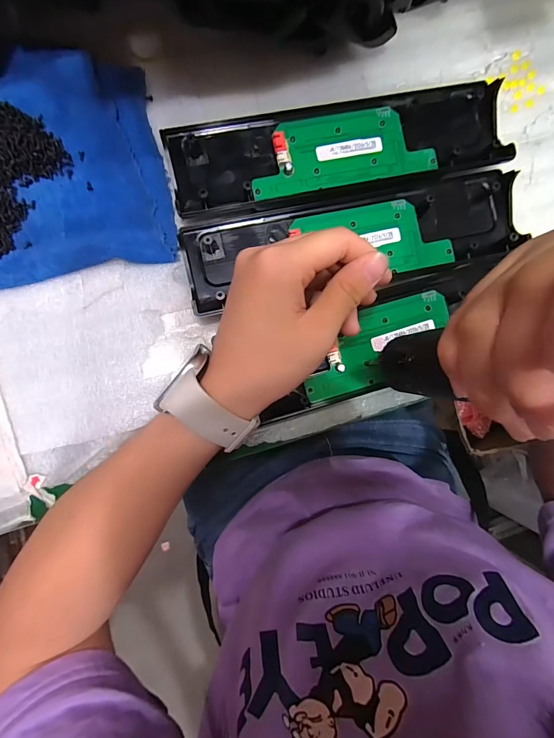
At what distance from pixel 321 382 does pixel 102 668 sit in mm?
230

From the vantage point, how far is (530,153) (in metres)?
0.282

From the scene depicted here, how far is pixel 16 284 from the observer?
241 millimetres

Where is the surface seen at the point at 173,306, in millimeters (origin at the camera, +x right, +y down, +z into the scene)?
(-74, -44, 252)

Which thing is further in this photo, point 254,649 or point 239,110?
point 239,110

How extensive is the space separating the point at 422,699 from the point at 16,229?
36.9 cm

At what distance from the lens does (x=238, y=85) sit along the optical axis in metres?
0.262

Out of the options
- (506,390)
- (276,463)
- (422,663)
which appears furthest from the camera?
(276,463)

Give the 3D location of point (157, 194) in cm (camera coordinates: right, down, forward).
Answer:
(-8.4, -12.3, 24.9)

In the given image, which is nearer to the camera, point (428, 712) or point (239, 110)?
point (428, 712)

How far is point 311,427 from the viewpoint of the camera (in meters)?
0.268

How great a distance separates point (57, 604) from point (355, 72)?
41.6cm

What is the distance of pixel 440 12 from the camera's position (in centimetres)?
27.4

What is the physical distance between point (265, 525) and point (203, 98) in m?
0.377

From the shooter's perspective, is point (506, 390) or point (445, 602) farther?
point (445, 602)

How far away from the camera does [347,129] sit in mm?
258

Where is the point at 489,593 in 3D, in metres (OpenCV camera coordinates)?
(0.129, 0.137, 0.216)

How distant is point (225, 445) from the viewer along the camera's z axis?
193 mm

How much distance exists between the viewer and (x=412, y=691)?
0.186 meters

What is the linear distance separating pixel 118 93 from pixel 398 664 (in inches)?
15.63

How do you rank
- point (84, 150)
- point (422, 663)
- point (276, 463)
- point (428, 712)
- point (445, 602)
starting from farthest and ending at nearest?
point (276, 463), point (84, 150), point (445, 602), point (422, 663), point (428, 712)

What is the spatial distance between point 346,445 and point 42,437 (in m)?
0.334

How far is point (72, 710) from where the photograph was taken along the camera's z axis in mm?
200
